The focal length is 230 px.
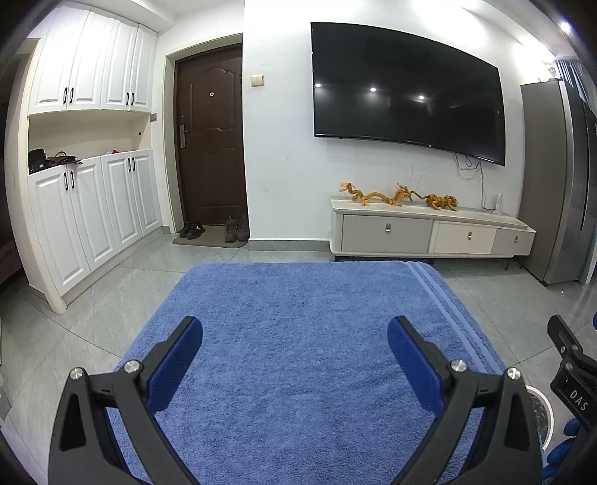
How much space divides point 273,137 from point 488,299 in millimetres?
1764

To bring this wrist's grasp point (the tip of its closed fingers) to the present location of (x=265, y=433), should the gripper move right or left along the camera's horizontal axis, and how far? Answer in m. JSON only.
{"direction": "left", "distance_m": 0.032}

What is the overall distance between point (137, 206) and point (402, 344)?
2.332 m

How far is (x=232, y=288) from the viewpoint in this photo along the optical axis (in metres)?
0.446

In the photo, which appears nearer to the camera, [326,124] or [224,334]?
[224,334]

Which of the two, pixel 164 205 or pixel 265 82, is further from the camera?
pixel 164 205

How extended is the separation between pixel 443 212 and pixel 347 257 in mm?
714

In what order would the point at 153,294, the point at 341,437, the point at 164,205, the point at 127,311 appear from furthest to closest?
1. the point at 164,205
2. the point at 153,294
3. the point at 127,311
4. the point at 341,437

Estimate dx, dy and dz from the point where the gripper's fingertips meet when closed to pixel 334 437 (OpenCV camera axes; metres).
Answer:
(0.041, 0.157, 0.047)

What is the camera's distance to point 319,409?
21.2 cm

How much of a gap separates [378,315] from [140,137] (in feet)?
8.645

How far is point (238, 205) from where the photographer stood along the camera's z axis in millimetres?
2260

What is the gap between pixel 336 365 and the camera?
27.1 cm

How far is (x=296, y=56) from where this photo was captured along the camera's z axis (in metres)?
1.141

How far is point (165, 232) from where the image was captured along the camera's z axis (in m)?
2.228

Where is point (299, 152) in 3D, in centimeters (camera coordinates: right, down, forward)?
(2.7, -66.5, 142.7)

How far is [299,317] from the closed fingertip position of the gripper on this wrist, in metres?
0.245

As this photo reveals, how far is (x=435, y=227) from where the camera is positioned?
4.066 feet

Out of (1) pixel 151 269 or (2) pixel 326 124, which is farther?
(1) pixel 151 269

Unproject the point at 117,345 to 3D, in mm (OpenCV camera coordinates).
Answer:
(-877, 461, 807)

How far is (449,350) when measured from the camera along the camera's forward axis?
25.8 cm

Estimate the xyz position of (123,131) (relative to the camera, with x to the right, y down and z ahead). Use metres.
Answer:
(-1.744, -1.216, 1.589)

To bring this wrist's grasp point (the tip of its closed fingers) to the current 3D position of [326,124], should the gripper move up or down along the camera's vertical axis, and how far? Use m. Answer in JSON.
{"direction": "up", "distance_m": 0.829}

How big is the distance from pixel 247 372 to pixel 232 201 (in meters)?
2.178

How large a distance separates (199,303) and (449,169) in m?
1.749

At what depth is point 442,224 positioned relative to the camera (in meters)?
1.226

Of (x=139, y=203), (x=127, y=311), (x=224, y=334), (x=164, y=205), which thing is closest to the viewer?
(x=224, y=334)
